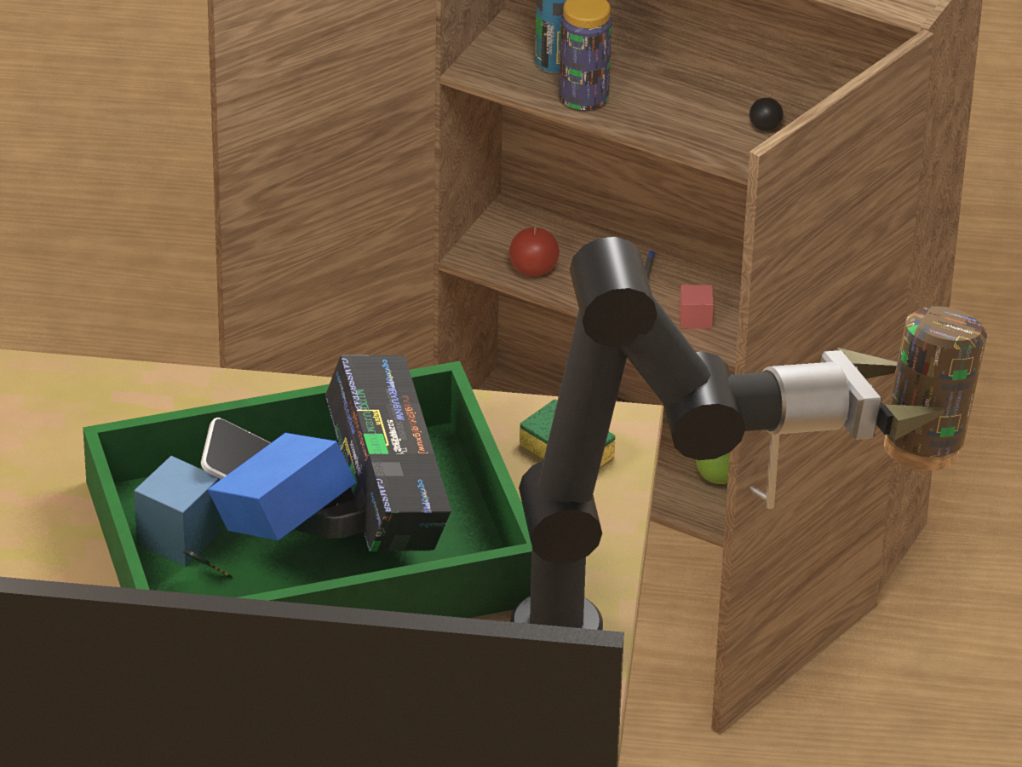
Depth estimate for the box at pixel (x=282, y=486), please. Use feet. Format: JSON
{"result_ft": 14.0}
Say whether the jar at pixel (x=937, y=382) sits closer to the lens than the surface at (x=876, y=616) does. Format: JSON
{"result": true}
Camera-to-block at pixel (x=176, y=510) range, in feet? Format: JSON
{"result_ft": 14.2}
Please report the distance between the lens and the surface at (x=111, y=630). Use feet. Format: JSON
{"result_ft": 12.8}
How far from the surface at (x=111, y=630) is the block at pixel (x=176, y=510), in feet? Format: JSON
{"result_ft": 1.5}
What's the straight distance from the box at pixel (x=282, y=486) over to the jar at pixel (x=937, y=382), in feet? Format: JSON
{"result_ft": 2.2}
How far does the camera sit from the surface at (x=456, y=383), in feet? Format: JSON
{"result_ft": 14.8}
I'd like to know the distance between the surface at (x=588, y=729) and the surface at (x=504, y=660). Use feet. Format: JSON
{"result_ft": 0.4}
